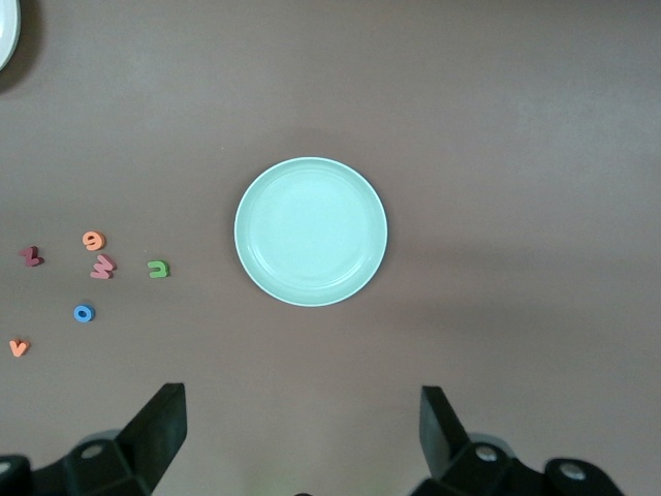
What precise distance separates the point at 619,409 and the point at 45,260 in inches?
34.56

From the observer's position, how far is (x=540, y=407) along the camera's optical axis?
61.3 cm

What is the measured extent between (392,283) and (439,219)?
0.109 meters

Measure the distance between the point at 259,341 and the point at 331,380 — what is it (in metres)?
0.122

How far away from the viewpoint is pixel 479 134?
0.518 meters

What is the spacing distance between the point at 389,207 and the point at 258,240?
182 mm

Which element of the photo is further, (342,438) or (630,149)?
(342,438)

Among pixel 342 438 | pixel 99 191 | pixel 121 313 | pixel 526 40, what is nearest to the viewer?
pixel 526 40

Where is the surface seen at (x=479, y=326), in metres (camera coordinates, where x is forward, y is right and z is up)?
(0.580, 0.213, -0.111)

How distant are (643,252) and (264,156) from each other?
21.35 inches

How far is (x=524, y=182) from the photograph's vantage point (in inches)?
20.98

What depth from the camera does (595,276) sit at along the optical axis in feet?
1.851

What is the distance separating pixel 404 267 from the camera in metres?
0.559

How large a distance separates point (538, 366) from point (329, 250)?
36.2 cm

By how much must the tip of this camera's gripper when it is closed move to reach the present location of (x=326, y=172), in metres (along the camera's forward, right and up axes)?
(0.352, 0.003, 0.160)

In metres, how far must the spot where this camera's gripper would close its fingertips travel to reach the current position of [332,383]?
0.460

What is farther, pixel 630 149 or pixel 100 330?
pixel 100 330

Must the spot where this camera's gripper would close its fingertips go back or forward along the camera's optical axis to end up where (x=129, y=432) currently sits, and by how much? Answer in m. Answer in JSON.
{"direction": "back", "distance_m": 0.048}

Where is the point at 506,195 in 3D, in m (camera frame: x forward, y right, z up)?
(0.537, 0.234, 0.073)

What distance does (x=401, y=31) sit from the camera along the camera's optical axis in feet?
1.603

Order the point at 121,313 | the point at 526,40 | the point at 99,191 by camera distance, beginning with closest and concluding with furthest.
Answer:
the point at 526,40 → the point at 99,191 → the point at 121,313

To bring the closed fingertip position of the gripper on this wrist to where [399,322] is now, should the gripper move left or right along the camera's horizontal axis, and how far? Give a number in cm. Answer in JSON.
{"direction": "right", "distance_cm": 10.6}

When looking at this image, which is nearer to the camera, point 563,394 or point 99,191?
point 99,191

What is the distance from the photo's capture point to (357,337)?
1.913 ft

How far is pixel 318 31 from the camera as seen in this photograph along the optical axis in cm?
48.8

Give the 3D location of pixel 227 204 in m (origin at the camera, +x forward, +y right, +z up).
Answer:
(0.536, -0.141, 0.061)

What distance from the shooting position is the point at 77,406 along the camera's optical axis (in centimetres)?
60.8
